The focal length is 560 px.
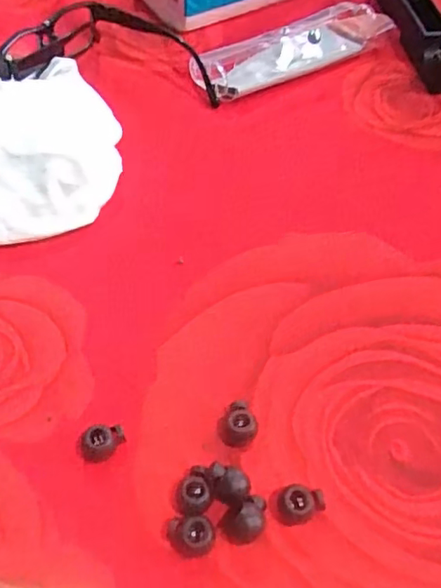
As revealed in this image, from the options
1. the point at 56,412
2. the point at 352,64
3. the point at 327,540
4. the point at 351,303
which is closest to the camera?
the point at 327,540

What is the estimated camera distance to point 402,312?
0.301 metres

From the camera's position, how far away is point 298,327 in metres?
0.296

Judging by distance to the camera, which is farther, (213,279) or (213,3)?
(213,3)

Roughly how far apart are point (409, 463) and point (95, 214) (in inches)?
8.60

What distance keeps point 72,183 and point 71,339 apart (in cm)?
9.7

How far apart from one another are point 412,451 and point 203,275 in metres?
0.139

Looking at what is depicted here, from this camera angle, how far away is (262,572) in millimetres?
229

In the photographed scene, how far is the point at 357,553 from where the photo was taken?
0.234 meters

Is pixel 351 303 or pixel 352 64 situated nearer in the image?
pixel 351 303

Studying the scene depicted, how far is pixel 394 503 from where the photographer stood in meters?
0.246

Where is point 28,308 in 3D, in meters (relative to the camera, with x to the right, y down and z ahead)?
(-0.103, 0.008, 0.302)

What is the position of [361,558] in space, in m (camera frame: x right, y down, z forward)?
(0.058, 0.109, 0.233)

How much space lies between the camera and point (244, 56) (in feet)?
1.417

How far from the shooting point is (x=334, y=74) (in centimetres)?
42.7

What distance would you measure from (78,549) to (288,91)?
330 millimetres

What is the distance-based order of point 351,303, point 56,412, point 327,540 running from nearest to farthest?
point 327,540, point 56,412, point 351,303

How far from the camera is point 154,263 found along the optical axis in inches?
12.52

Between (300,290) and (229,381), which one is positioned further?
(300,290)

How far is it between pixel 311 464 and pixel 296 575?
46 mm

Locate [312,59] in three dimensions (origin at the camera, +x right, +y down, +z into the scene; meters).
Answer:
(0.069, -0.178, 0.423)

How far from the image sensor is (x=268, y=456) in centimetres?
25.6
